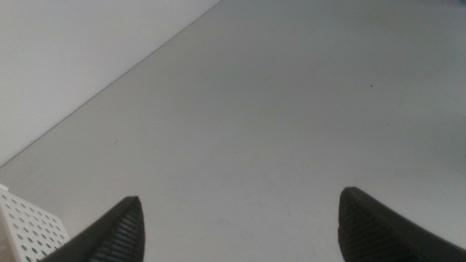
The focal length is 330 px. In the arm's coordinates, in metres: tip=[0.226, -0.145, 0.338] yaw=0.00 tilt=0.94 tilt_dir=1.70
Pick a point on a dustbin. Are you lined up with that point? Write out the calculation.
Dustbin: at (26, 229)
Where the gripper would land if it went straight down: below the image
Offset right in the image ≈ -0.302 m
Offset up in the image ≈ 0.078 m
Image right, in the arm's axes = (cos(yaw), sin(yaw)) = (cos(0.00), sin(0.00)) = (1.000, 0.000)
Image up, in the arm's axes = (-sin(yaw), cos(yaw)) = (0.000, 1.000)
Move = offset right × image right + offset up × image up = -0.302 × (1.000, 0.000) + 0.078 × (0.000, 1.000) = (-0.302, 0.078) m
Goal = tip + move = (0.226, -0.145) + (-0.302, 0.078) = (-0.076, -0.067) m
Length of the move = √((-0.302)² + 0.078²) = 0.312 m
Lined up (within 0.02 m)? 0.312 ≥ 0.02, so no
